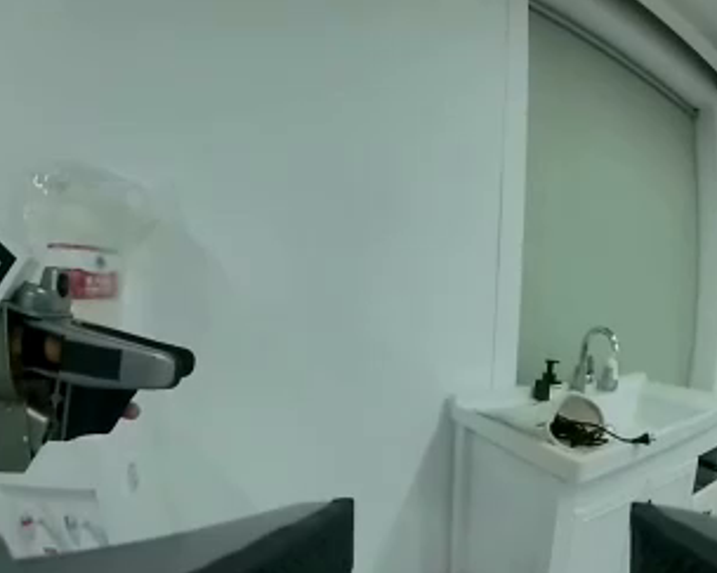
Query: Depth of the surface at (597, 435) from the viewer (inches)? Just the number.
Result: 24.1
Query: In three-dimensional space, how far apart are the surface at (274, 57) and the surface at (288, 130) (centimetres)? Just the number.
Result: 23.7
